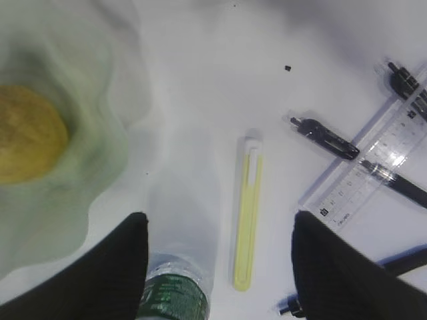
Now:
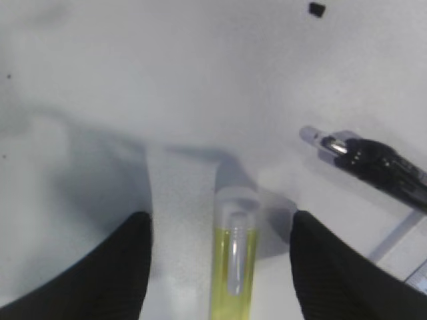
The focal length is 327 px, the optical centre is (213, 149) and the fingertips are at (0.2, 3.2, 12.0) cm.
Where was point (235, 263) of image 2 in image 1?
[252, 169]
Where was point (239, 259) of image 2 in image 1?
[254, 167]
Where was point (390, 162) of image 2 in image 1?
[318, 127]
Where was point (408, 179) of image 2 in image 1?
[326, 135]
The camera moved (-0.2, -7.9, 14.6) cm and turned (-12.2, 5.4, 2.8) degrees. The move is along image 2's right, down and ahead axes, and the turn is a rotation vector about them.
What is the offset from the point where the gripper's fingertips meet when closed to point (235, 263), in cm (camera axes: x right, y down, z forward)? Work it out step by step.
In image 1: (252, 169)
Lens distortion: small
Without the rotation = (252, 169) rotated by (12.2, -5.4, -2.8) degrees = (220, 98)
Parallax in y = 98 − 263 = -165 px
Pixels from centre = 98 − 149 = -51 px
Depth = (focal length × move down − pixels from centre × move ahead) / parallax = (327 × (-7.9) − (-51) × 14.6) / (-165) = (-2583.3 − (-744.6)) / (-165) = -1838.7 / (-165) = 11.1 cm
Right of the camera = (x − centre x) × depth / focal length = (235 − 213) × 11.1 / 327 = 0.7 cm
Down from the camera = (y − centre y) × depth / focal length = (263 − 149) × 11.1 / 327 = 3.9 cm
Offset = (right, down, depth) − fingertips = (0.7, 3.9, 11.1) − (0.2, 3.2, 12.0) = (0.5, 0.7, -0.9) cm
Would the fingertips close on that exact spot? yes
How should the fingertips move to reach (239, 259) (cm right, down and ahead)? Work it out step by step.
In image 1: (254, 167)
Lens distortion: small
Without the rotation = (254, 167) rotated by (12.2, -5.4, -2.8) degrees = (222, 96)
Parallax in y = 96 − 259 = -163 px
Pixels from centre = 96 − 149 = -53 px
Depth = (focal length × move down − pixels from centre × move ahead) / parallax = (327 × (-7.9) − (-53) × 14.6) / (-163) = (-2583.3 − (-773.8)) / (-163) = -1809.5 / (-163) = 11.1 cm
Right of the camera = (x − centre x) × depth / focal length = (239 − 213) × 11.1 / 327 = 0.9 cm
Down from the camera = (y − centre y) × depth / focal length = (259 − 149) × 11.1 / 327 = 3.7 cm
Offset = (right, down, depth) − fingertips = (0.9, 3.7, 11.1) − (0.2, 3.2, 12.0) = (0.7, 0.5, -0.9) cm
Would the fingertips close on that exact spot? yes
